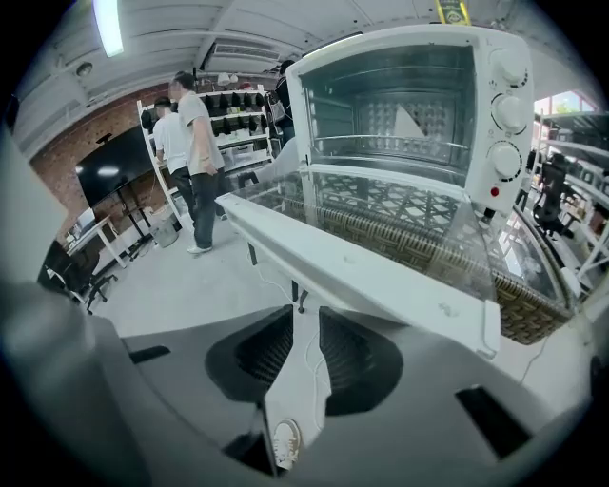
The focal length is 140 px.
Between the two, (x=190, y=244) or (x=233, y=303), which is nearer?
(x=233, y=303)

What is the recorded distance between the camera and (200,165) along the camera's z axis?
84.2 centimetres

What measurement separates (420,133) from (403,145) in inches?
3.75

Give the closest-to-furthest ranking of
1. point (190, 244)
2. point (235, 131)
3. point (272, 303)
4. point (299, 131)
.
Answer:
point (299, 131) → point (272, 303) → point (190, 244) → point (235, 131)

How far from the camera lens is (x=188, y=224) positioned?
1757mm

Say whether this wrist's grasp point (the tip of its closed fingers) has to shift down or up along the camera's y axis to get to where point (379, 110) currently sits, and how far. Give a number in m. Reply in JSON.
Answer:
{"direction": "up", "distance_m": 0.436}

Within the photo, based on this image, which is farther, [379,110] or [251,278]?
[251,278]

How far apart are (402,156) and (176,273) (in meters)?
1.83

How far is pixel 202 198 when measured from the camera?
3.286 feet

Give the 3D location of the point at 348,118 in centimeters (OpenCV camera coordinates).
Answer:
(12.6, -36.7, 35.8)

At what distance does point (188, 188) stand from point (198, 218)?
0.60 m

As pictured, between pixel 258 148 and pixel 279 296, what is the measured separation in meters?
2.72

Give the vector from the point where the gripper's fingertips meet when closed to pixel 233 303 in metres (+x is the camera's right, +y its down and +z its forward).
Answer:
(-0.480, 0.382, 0.729)

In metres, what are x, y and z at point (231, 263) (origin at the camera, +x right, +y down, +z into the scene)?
(-0.648, 0.223, 1.133)

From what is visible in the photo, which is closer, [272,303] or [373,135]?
[373,135]

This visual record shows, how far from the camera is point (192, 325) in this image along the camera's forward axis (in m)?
0.71

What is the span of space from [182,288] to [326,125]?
147.5cm

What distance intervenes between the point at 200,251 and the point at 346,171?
1.59 metres

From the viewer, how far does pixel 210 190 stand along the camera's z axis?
101.1 cm

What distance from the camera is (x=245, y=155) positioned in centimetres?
223.9

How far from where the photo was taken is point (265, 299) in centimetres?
84.7

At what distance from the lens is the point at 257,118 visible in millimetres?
2069

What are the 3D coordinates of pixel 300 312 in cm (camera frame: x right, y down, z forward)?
(-4.1, 40.7, 73.1)

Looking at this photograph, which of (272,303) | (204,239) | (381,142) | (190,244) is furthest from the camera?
(190,244)

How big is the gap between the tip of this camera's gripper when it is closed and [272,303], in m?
0.82

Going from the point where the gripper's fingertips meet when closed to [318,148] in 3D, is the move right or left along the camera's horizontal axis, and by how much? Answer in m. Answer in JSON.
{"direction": "right", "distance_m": 0.033}

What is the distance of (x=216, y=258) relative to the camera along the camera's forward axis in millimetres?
1215
